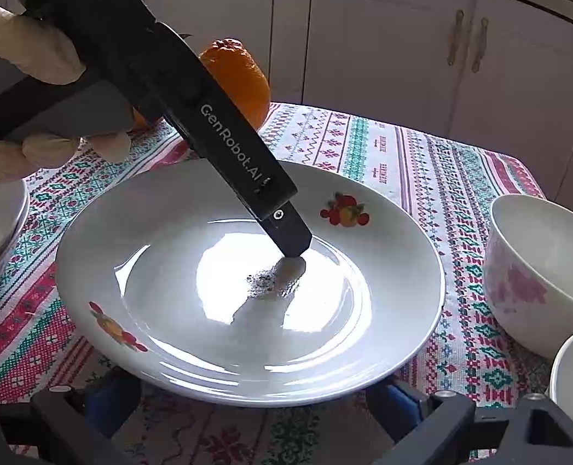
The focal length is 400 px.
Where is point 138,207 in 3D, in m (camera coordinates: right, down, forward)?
(-0.072, -0.013, 0.191)

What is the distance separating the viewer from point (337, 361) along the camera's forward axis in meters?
0.148

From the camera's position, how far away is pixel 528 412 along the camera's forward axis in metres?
0.074

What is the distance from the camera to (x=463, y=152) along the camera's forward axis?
41.5 centimetres

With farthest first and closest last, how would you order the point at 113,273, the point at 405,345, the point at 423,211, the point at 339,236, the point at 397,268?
the point at 423,211 → the point at 339,236 → the point at 397,268 → the point at 113,273 → the point at 405,345

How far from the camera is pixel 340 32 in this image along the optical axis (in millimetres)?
882

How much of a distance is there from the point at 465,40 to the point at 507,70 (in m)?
0.129

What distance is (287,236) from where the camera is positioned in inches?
7.01

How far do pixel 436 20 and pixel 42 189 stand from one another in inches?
35.30

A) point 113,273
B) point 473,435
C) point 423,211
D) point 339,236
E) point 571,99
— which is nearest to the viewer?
point 473,435

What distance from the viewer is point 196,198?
207mm

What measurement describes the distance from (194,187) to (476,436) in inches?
6.88

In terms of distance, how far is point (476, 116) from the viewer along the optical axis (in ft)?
3.050

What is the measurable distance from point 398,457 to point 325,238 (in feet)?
0.517

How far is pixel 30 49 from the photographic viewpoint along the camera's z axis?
0.123 m

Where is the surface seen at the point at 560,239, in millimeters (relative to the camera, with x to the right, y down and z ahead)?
(179, 0, 222)

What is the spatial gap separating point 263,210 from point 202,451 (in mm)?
97

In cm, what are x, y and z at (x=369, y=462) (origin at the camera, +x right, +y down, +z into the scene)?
(3.4, 8.8, 13.7)

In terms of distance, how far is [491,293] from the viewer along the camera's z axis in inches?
7.77

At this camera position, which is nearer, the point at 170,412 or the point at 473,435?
the point at 473,435

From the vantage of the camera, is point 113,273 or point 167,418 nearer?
point 167,418

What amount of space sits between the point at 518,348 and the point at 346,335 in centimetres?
11.3

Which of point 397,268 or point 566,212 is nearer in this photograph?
point 397,268
